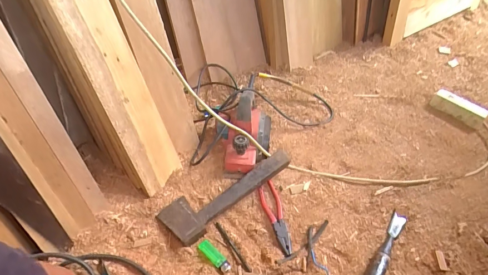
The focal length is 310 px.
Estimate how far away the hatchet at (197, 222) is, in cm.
75.1
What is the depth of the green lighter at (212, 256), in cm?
66.0
